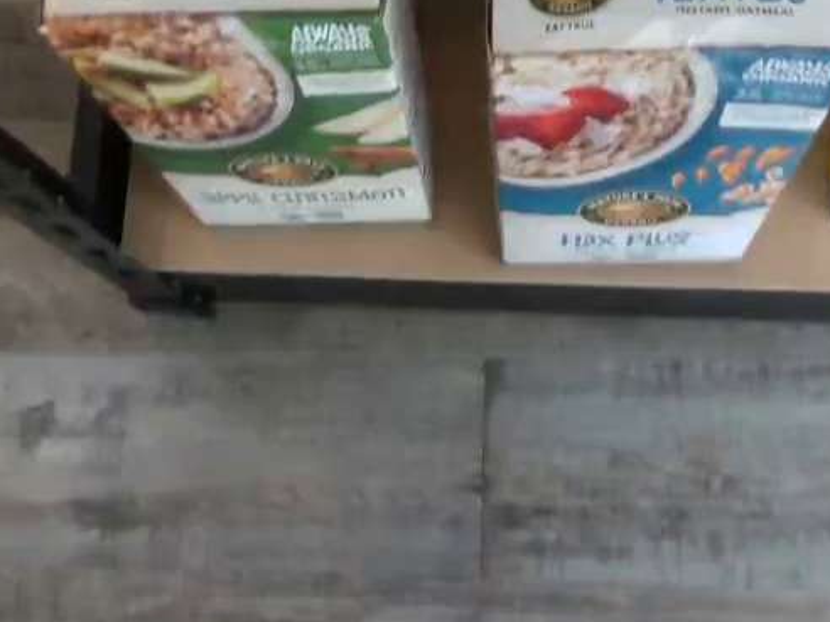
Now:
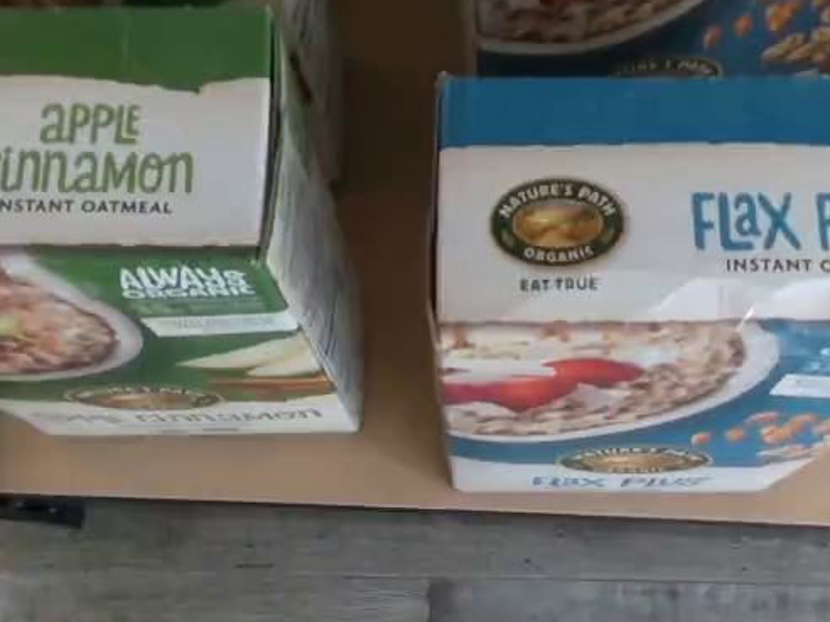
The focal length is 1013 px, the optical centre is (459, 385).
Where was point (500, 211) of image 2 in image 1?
out of view
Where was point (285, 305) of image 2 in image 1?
[391, 63]
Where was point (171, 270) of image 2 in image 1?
[324, 26]
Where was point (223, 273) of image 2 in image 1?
[356, 28]
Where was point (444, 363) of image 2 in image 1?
[497, 89]
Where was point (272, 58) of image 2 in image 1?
out of view
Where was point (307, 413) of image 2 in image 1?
[395, 192]
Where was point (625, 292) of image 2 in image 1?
[611, 29]
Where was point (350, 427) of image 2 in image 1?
[424, 214]
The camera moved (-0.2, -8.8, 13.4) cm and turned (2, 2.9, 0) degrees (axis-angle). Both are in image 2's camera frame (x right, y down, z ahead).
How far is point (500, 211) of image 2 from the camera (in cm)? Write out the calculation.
In image 1: out of view, so can't triangulate
Depth by eye ≈ 22.4 cm
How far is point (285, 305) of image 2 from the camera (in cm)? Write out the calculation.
In image 1: (391, 63)
Lens distortion: small
With the camera's turn undone = (391, 63) rotated by (-2, -2.9, 0) degrees = (340, 100)
Parallax in y = 100 - 305 = -205 px
Pixels from centre = 100 - 385 = -285 px
Depth = (focal length * move down - pixels from centre * move ahead) / parallax = (1013 * (-8.8) - (-285) * 13.4) / (-205) = (-8914.4 - (-3819)) / (-205) = -5095.4 / (-205) = 24.9 cm
